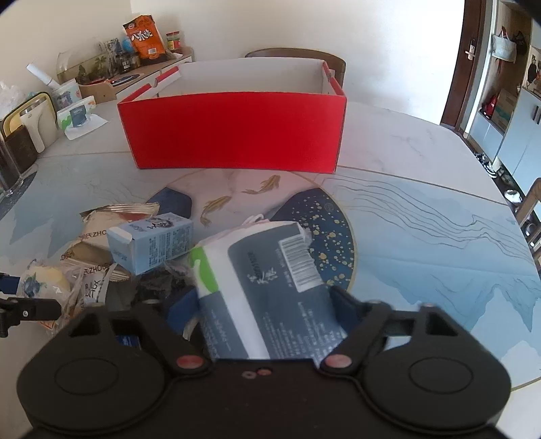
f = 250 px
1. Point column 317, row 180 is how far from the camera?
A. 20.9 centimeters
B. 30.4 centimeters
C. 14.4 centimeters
B
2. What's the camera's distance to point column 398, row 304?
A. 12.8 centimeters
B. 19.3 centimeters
B
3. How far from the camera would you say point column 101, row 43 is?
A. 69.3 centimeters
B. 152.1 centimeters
A
